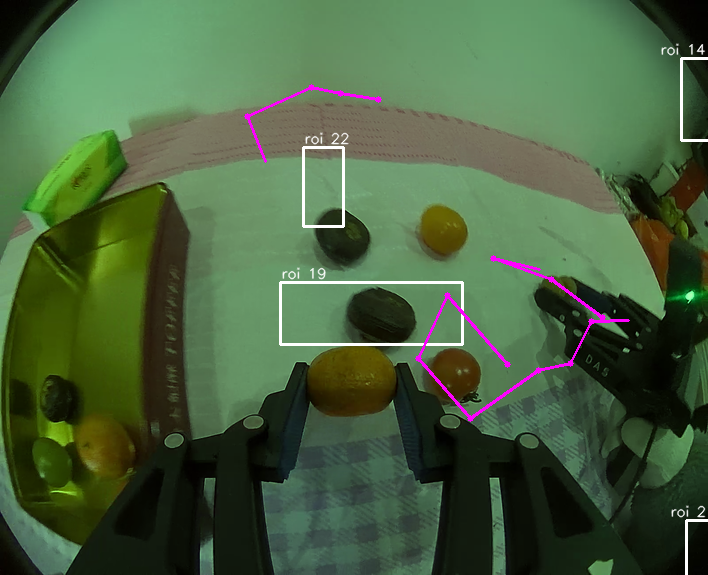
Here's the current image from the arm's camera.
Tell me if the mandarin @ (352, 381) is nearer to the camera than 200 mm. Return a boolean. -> true
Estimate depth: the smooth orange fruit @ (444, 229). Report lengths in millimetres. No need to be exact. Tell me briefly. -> Estimated at 185 mm.
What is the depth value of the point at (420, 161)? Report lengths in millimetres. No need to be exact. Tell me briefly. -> Roughly 264 mm.
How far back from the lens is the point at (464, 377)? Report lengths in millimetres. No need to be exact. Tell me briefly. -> It's 137 mm away.
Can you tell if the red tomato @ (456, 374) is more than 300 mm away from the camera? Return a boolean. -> false
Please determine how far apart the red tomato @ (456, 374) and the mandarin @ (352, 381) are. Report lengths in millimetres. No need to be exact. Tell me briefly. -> I get 69 mm.
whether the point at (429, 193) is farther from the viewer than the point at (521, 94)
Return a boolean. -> false
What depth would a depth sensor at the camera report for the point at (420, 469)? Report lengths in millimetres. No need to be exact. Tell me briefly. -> Depth: 63 mm.
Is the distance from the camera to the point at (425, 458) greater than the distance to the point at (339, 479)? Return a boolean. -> false
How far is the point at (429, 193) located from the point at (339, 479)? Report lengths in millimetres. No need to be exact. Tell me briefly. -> Roughly 244 mm.
